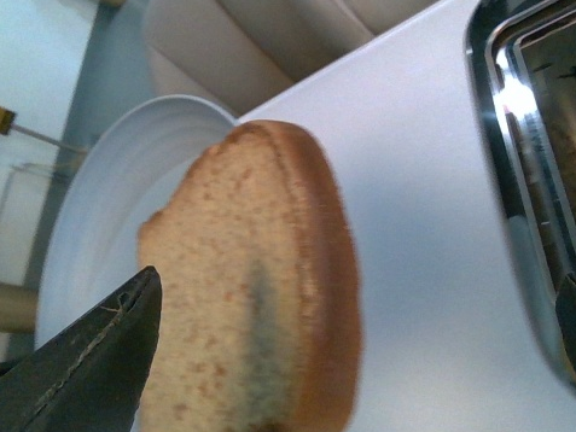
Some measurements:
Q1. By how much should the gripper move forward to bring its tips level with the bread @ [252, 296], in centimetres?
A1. Something like 3.0 cm.

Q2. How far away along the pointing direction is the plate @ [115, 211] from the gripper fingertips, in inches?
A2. Close to 6.8 in.

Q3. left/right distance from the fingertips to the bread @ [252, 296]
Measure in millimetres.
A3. Estimate: 27 mm to the left.

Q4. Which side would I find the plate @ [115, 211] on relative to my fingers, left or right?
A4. Confirmed: left.

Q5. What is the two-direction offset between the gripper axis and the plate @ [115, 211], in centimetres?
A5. The gripper should go 13.5 cm to the left and 9.7 cm down.

